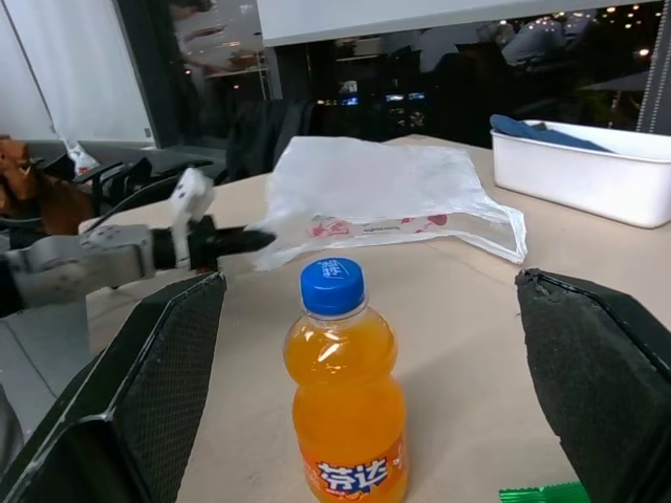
Figure out whether the orange bottle at <342, 388> or the spot at pixel <128, 271> is nearer the camera.
the orange bottle at <342, 388>

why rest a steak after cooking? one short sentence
Resting lets the juices settle so less runs out when you slice it.

Tell me the distance from the viewpoint to the spot at pixel <598, 401>. Give it in millimetres.
68 millimeters

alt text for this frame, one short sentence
A bottle of orange drink stands on a table between two dark gripper fingers, with a plastic bag and a white tub behind it.

For this photo, is the spot at pixel <296, 132> or the spot at pixel <647, 343> closer to the camera?
the spot at pixel <647, 343>

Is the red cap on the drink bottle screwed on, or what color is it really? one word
Blue

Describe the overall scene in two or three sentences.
A gripper's two dark fingers frame a light-colored tabletop with a drink bottle standing on it. Behind it are a flattened white plastic bag and a white tub, and part of another robot arm reaches in from the left. Dark windows with reflections and lights run along the back.

Is it more than 160 millimeters from the camera to the spot at pixel <157, 394>?
no

